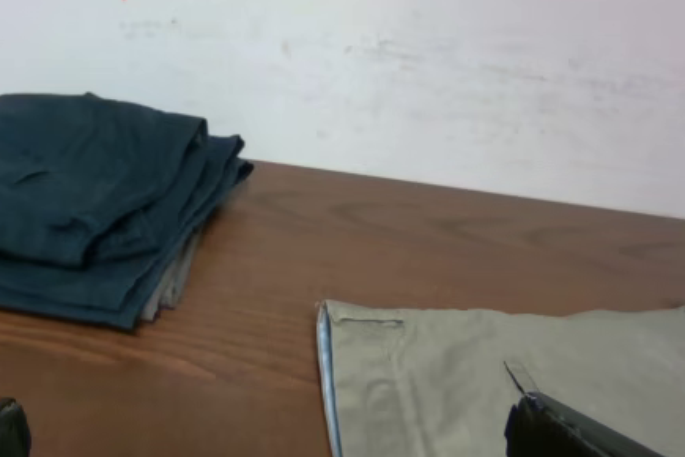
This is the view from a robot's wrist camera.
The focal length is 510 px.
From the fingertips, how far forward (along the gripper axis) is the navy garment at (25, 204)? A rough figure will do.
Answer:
Something like 26 cm.
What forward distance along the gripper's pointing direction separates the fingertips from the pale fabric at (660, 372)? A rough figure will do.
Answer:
Something like 19 cm.
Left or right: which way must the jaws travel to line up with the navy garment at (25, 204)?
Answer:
For the navy garment at (25, 204), it's left.
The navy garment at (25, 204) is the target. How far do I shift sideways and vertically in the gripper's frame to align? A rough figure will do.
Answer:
It's 17 cm left and 6 cm down in the gripper's frame.
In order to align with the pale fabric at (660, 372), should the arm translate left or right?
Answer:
I'm going with right.
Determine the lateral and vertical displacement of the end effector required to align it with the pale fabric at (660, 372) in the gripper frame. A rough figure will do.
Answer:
The sideways and vertical offset from the gripper's axis to the pale fabric at (660, 372) is 26 cm right and 15 cm down.
